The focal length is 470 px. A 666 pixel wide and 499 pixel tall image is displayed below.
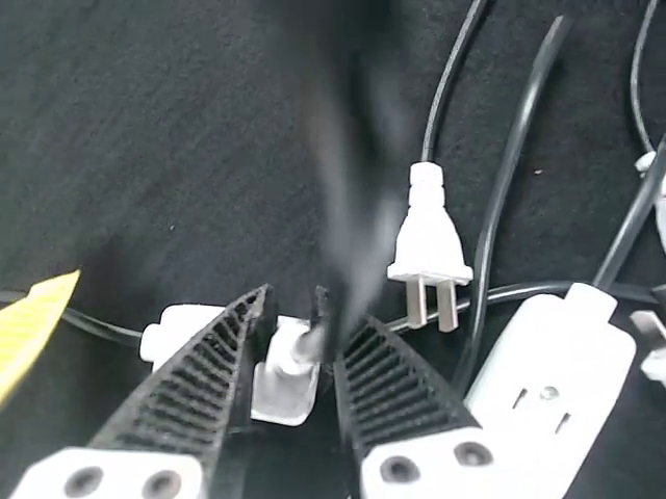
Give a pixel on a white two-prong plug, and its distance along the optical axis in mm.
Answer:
(428, 243), 140 mm

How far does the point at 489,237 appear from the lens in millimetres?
146

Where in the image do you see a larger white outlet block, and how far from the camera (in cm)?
[545, 387], 12.4 cm

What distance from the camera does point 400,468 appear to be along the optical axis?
0.078 metres

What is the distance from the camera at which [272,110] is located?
6.73 inches

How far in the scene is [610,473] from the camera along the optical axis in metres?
0.135

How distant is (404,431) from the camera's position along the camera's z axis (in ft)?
0.283

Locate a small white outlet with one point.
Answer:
(171, 331)

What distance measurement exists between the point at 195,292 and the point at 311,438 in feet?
0.215

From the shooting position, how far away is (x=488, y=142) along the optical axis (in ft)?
0.517

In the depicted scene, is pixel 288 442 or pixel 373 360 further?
pixel 288 442

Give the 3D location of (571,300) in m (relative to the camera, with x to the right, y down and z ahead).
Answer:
(0.062, 0.014, 0.128)

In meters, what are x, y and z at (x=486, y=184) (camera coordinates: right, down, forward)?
(0.048, -0.022, 0.156)

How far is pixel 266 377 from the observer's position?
0.416 feet

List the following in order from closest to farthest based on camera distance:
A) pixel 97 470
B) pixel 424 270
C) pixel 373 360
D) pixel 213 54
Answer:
pixel 97 470 < pixel 373 360 < pixel 424 270 < pixel 213 54

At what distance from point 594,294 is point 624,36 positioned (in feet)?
0.289

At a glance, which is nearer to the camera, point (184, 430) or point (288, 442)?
point (184, 430)

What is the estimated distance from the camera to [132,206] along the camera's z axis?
17.8 cm

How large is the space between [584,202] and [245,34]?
0.133 m
